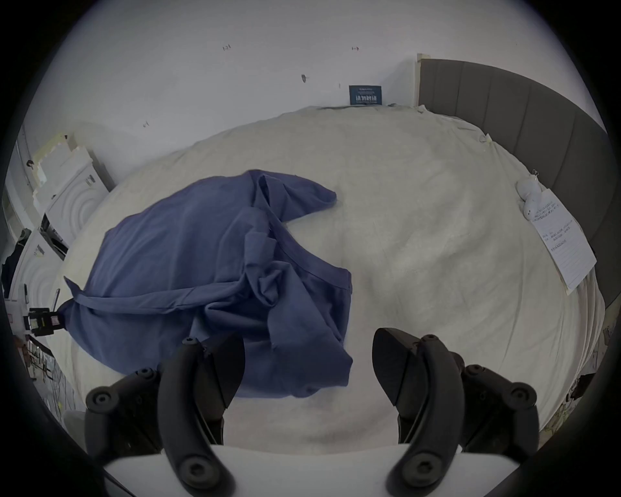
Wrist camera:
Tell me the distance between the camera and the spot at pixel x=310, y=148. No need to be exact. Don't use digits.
Thirty-five centimetres.
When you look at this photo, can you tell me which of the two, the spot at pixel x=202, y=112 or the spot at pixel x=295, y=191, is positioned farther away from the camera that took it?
The spot at pixel x=202, y=112.
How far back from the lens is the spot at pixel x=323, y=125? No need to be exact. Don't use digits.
Forty-six centimetres.
